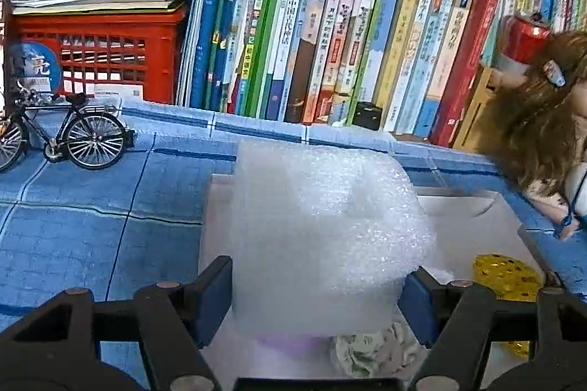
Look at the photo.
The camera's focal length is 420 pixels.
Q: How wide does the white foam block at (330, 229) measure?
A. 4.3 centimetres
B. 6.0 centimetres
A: B. 6.0 centimetres
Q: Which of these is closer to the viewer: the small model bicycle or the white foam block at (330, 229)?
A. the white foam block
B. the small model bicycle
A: A. the white foam block
